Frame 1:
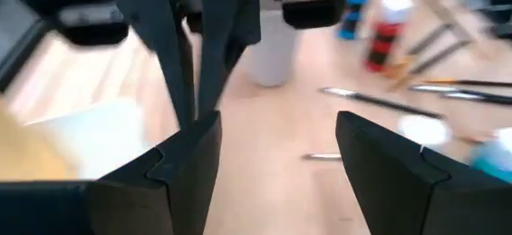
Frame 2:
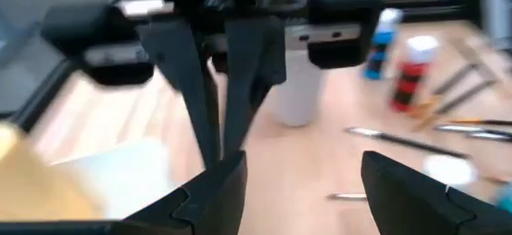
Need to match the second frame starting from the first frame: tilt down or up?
up
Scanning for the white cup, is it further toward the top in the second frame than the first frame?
no
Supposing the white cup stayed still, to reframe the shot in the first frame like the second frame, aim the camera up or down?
up
